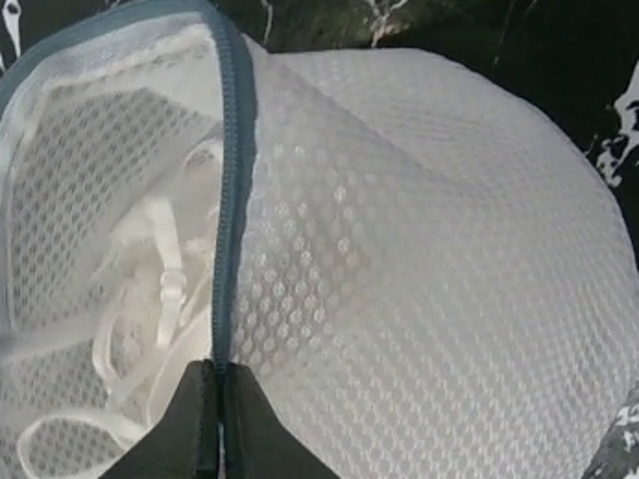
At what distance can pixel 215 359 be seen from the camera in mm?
142

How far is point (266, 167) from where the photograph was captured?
5.55 inches

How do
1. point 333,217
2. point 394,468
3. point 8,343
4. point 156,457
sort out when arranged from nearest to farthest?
point 156,457
point 333,217
point 394,468
point 8,343

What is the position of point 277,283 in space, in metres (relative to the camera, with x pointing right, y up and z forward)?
(-0.009, -0.009, 0.147)

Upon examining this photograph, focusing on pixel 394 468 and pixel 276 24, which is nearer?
pixel 394 468

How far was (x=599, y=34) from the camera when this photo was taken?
0.229m

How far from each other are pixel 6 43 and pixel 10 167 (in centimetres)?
16.9

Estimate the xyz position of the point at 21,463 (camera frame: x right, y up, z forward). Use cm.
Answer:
(-8.3, -6.2, 19.0)

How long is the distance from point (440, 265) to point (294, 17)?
132 millimetres

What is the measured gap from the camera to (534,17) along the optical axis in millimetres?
235

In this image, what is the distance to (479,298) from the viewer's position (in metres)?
0.180

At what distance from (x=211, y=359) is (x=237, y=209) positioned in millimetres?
31

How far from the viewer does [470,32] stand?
24.3cm

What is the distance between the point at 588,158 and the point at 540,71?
0.031 metres

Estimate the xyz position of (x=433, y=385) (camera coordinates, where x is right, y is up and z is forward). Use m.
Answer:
(0.026, -0.035, 0.174)

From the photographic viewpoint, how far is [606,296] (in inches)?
8.32

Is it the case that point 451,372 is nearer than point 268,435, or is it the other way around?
point 268,435

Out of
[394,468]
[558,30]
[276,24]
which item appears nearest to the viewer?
[394,468]

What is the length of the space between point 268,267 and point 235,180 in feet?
0.066

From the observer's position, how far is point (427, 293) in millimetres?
169

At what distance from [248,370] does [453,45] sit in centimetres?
15.2

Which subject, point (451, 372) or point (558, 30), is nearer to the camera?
point (451, 372)

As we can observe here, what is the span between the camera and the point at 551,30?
0.766 feet
